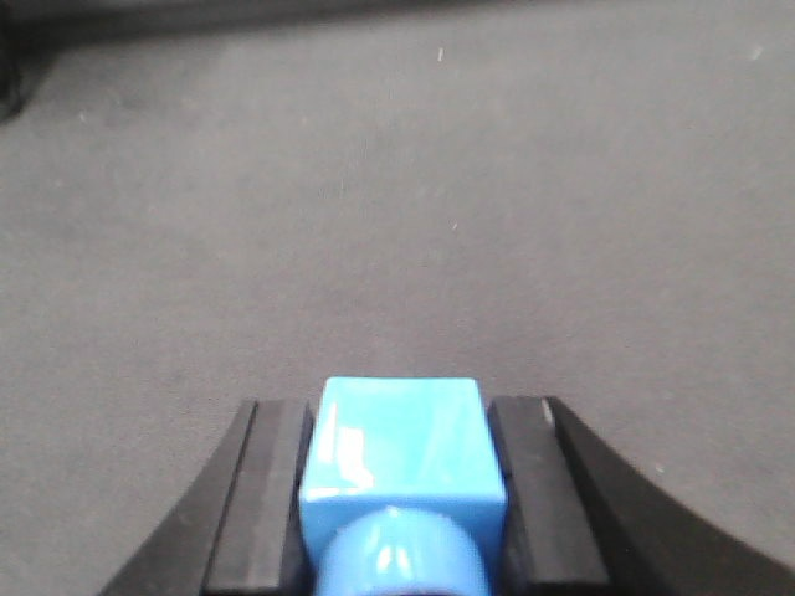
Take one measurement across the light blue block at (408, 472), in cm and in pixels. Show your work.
Real size ≈ 3.0 cm
Endpoints: (305, 472), (500, 473)
Size in pixels = √((500 − 305)² + (473 − 472)²) = 195 px
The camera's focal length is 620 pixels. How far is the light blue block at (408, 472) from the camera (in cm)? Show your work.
Distance = focal length × real size ÷ size in pixels = 620 × 3.0 ÷ 195 = 9.5 cm
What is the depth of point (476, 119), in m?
0.574
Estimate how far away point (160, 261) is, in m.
0.504
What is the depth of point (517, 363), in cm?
38.9
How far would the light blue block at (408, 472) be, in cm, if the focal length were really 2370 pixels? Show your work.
Distance = focal length × real size ÷ size in pixels = 2370 × 3.0 ÷ 195 = 36.5 cm
